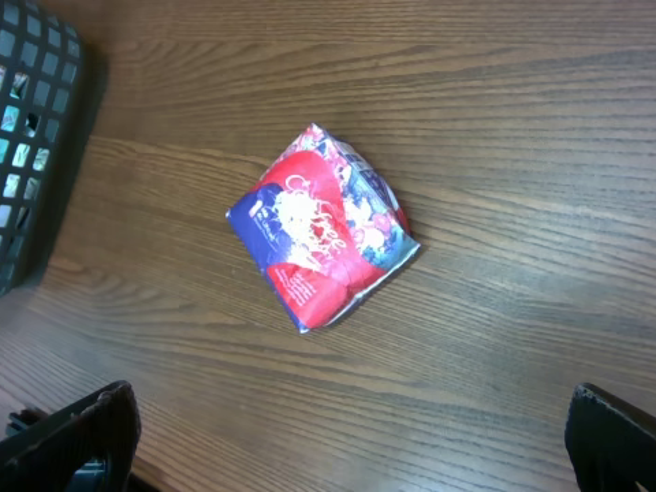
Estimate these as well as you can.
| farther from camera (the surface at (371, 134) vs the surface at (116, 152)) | The surface at (116, 152) |
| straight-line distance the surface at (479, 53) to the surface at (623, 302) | 225 millimetres |
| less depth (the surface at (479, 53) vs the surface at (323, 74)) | The surface at (479, 53) |
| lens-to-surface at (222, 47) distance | 490 millimetres |
